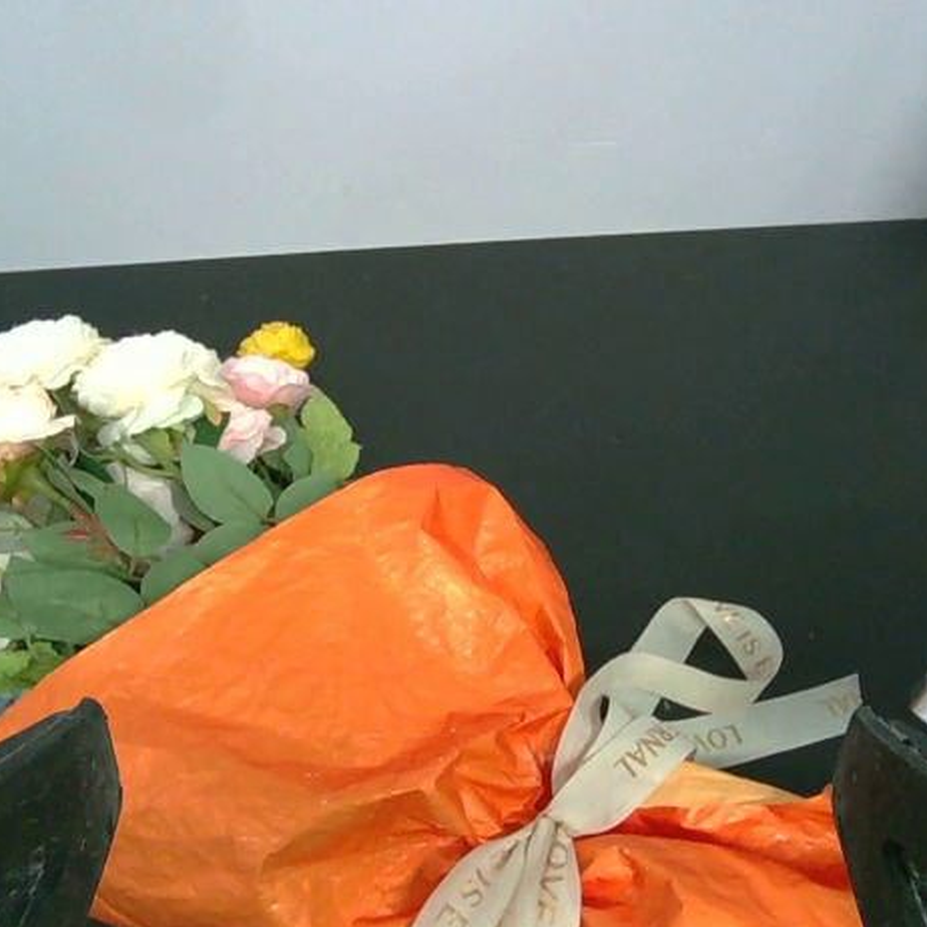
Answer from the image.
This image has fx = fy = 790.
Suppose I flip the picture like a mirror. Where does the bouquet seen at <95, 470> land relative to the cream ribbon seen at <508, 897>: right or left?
right
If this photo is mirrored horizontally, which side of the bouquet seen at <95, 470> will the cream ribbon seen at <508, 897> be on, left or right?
left
